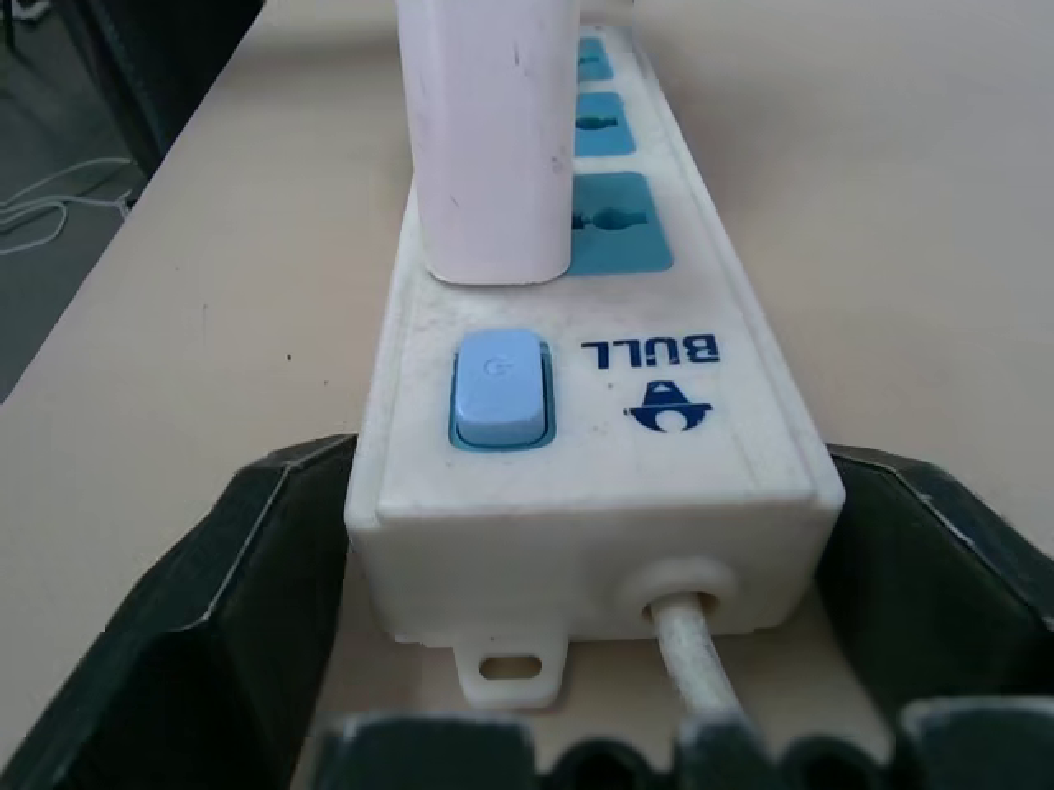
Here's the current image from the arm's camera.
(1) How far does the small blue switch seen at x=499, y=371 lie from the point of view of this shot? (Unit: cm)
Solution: 8.2 cm
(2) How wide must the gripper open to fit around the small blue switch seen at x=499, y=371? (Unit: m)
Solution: 0.011 m
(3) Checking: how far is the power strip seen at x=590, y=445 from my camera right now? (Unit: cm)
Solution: 7.7 cm
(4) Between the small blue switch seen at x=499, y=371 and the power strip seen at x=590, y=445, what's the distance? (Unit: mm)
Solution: 15 mm
